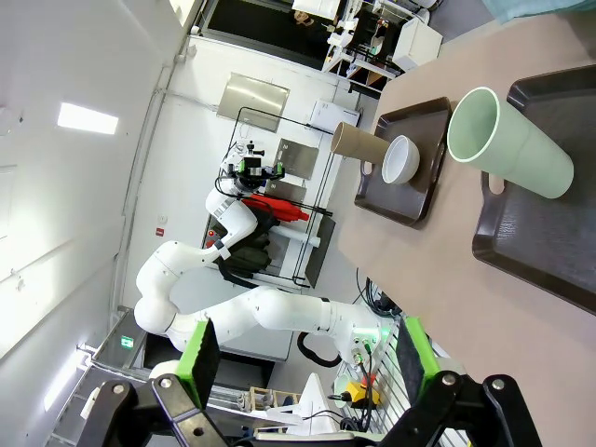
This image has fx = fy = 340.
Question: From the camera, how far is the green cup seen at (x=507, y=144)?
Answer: about 0.280 m

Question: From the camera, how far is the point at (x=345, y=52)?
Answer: about 2.842 m

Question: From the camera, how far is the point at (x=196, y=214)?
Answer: about 4.138 m

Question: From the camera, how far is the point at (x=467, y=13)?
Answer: about 2.170 m

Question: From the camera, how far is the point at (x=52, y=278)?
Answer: about 2.335 m

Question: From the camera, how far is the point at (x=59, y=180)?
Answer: about 2.188 m

